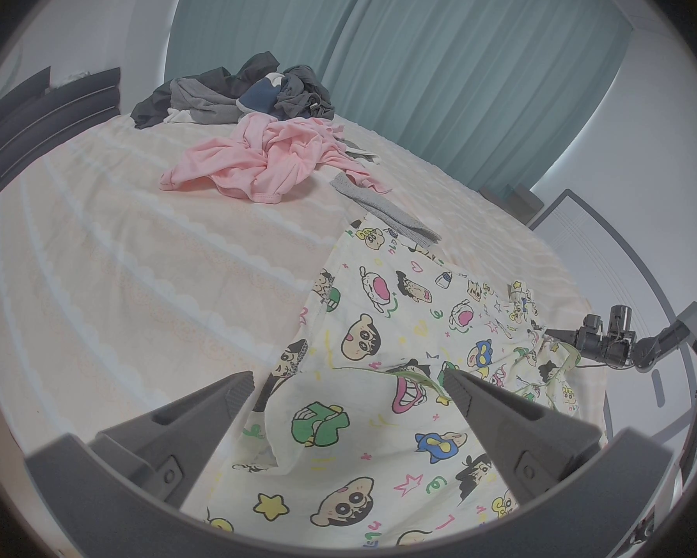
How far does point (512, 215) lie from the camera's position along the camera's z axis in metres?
1.14

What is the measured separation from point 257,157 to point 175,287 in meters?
0.22

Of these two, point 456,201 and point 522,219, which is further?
point 522,219

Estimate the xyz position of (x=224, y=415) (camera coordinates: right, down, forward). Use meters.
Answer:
(-0.051, 0.056, 0.065)

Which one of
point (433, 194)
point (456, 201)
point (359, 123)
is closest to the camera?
point (433, 194)

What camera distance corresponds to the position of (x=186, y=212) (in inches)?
7.77

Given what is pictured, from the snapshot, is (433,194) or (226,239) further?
(433,194)

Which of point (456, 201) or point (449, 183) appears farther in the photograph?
point (449, 183)

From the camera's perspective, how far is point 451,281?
0.30m

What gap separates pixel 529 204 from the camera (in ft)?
3.62

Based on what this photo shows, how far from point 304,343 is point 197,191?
248 millimetres

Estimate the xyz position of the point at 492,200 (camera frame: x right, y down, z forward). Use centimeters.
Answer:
(104.1, -55.9, 120.6)

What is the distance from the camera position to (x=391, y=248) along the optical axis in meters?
0.30

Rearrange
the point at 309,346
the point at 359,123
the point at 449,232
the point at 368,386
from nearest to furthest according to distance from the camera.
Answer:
1. the point at 368,386
2. the point at 309,346
3. the point at 449,232
4. the point at 359,123

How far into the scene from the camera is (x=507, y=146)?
1.03m

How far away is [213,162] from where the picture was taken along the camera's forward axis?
221 mm

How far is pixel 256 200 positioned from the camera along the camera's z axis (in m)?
0.25

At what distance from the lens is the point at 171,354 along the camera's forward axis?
11.9cm

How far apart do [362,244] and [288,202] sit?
0.416 ft

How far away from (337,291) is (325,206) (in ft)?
0.52

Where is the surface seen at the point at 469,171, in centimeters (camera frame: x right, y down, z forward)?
(88.4, -77.5, 122.4)

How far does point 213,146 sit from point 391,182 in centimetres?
40.3

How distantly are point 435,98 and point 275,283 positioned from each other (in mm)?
1473
